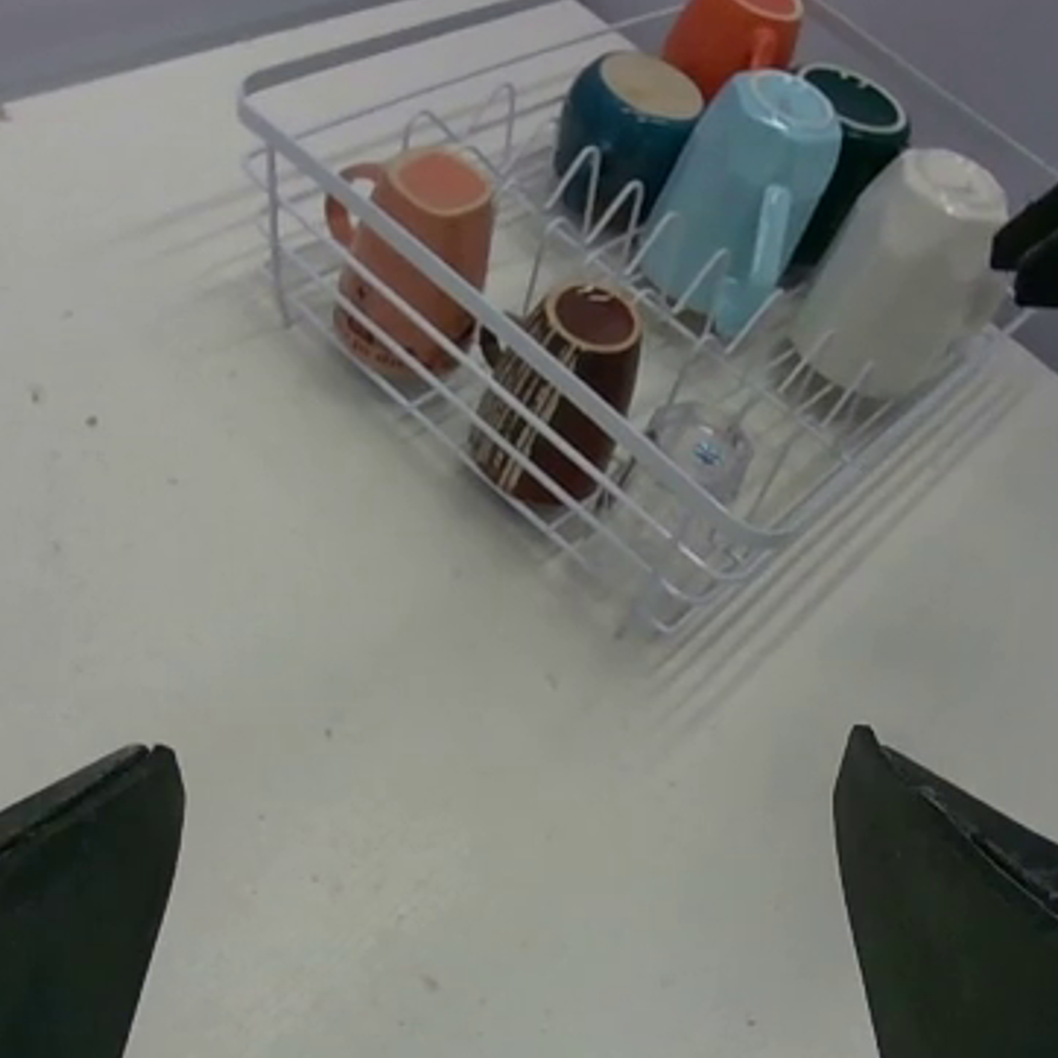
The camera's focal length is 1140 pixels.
If the white cup at 904,284 shifted slightly left in the frame, would the horizontal distance between the white cup at 904,284 and the brown mug at 431,188 shrink?
A: yes
B: no
A
If the robot exchanged the positions of the white cup at 904,284 and the brown mug at 431,188, would the white cup at 904,284 appear on the left or right of the brown mug at 431,188?
A: left
B: right
A
